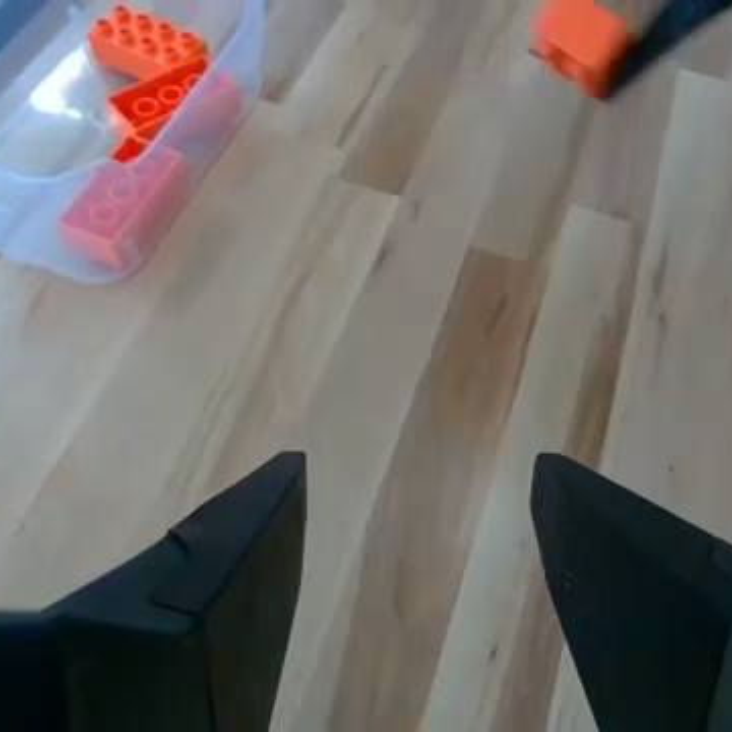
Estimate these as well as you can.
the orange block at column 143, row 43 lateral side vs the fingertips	Left
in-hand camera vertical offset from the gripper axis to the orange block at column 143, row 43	Up: 104 mm
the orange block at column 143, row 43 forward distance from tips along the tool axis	319 mm
